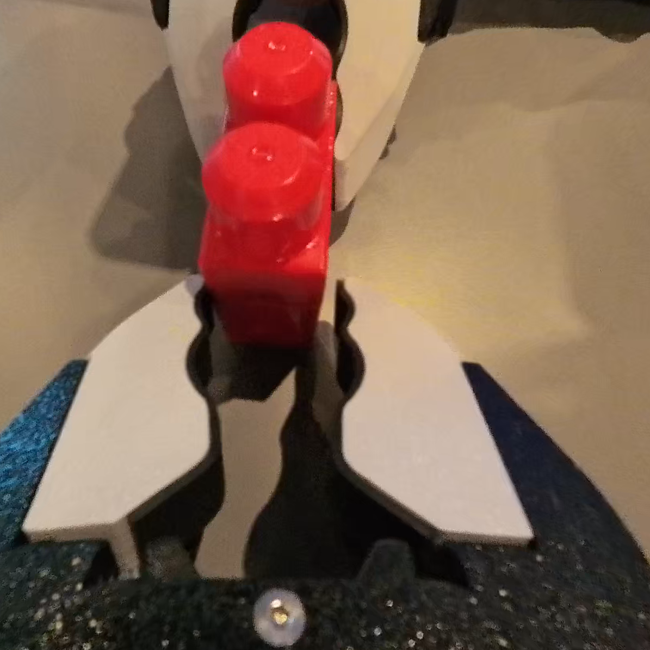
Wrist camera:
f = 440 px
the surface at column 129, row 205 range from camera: 0.169 metres
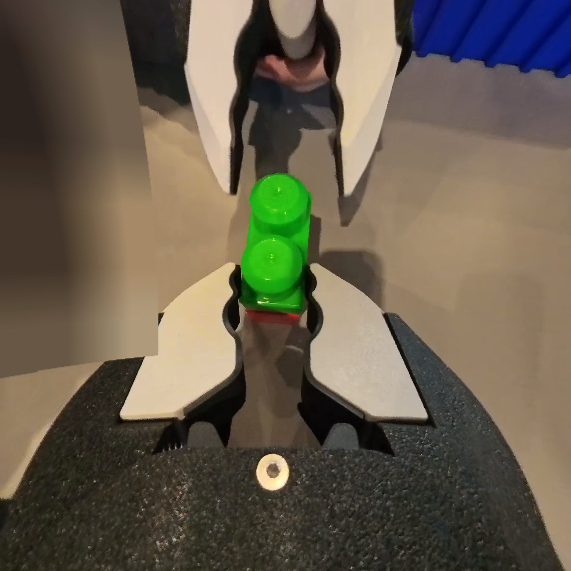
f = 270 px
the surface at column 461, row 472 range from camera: 0.054 metres
